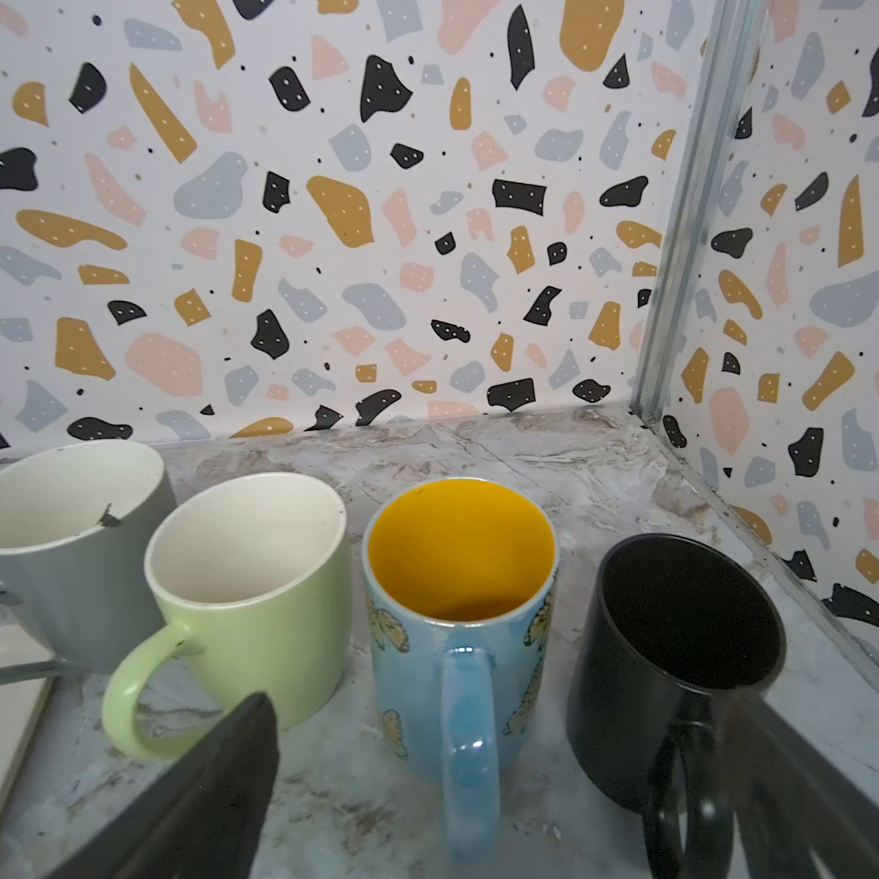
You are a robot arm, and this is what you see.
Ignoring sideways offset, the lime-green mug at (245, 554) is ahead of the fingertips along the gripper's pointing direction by 13.6 cm.
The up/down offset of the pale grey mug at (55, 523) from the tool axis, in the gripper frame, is 6.7 cm down.
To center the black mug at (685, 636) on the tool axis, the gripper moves 9.9 cm to the right and 12.3 cm down.
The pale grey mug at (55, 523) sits 28.9 cm from the gripper's fingertips.
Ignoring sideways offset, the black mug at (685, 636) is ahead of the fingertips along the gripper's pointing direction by 13.4 cm.
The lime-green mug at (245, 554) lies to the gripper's left.
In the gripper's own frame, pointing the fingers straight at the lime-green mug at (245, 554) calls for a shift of 13.2 cm to the left and 7.4 cm down.
